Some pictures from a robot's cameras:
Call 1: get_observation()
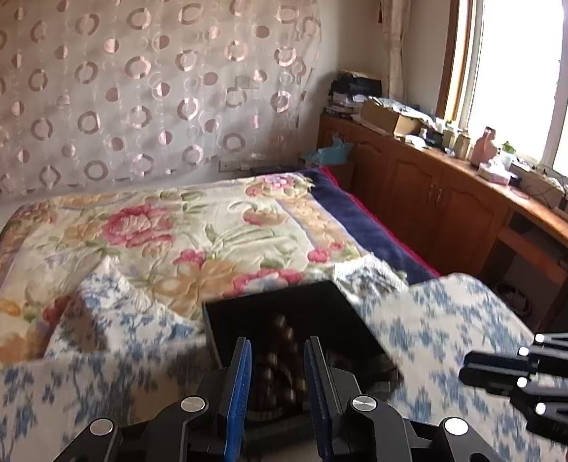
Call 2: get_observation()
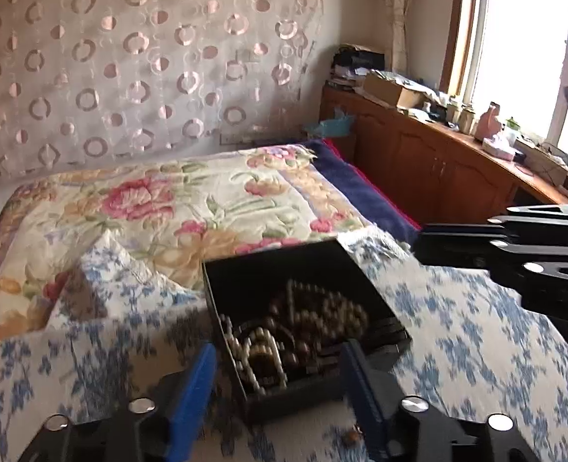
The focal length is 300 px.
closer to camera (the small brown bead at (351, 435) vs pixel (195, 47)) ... the small brown bead at (351, 435)
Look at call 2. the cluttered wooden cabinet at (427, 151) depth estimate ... 141 cm
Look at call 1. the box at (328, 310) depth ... 29 cm
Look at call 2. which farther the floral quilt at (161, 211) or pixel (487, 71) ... pixel (487, 71)
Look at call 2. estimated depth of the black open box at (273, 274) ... 27 cm
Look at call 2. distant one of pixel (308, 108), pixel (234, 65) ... pixel (308, 108)
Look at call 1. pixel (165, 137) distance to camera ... 178 cm
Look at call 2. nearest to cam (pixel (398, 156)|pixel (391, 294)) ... pixel (391, 294)
